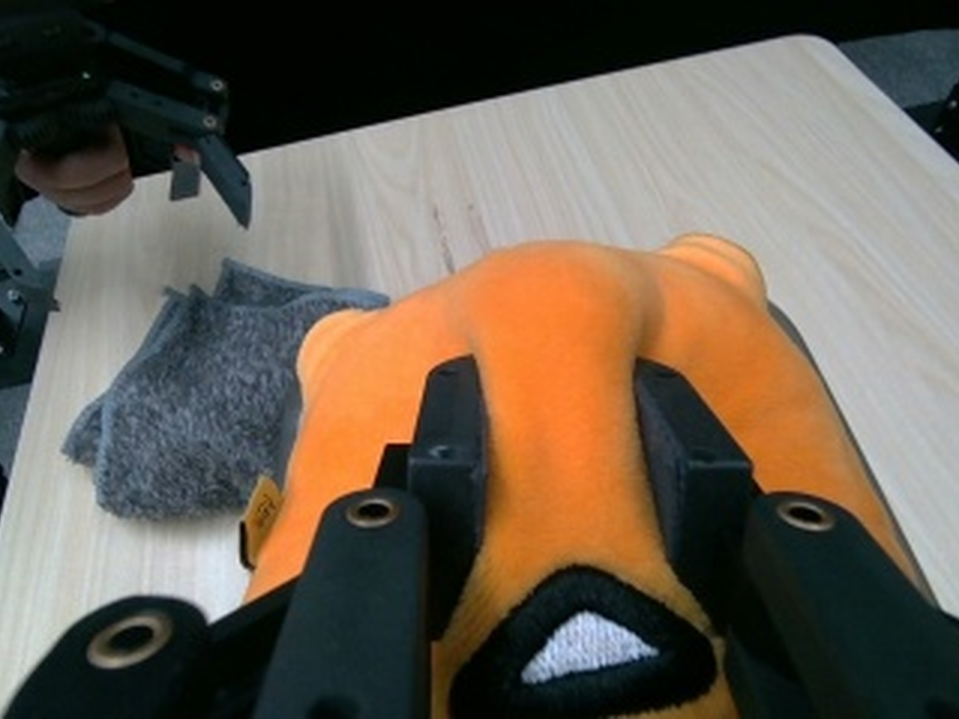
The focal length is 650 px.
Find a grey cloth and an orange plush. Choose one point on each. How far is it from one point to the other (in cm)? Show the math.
Grey cloth: at (178, 441), depth ≈ 30.4 cm
Orange plush: at (561, 307), depth ≈ 11.6 cm
Offset in the image plane ≈ 16.4 cm
Depth offset = 30.4 - 11.6 = 18.8 cm
Total distance = √(offset in the image plane² + depth offset²) = √(16.4² + 18.8²) = 24.9 cm
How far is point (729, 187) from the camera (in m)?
0.431
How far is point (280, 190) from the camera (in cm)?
47.6
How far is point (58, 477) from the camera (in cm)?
35.1
